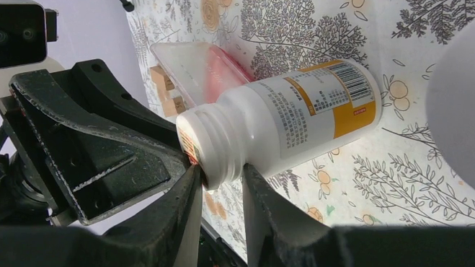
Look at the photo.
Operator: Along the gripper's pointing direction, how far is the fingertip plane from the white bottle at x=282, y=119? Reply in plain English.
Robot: 0.016 meters or so.
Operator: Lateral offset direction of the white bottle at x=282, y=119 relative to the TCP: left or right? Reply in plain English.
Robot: Right, I think.
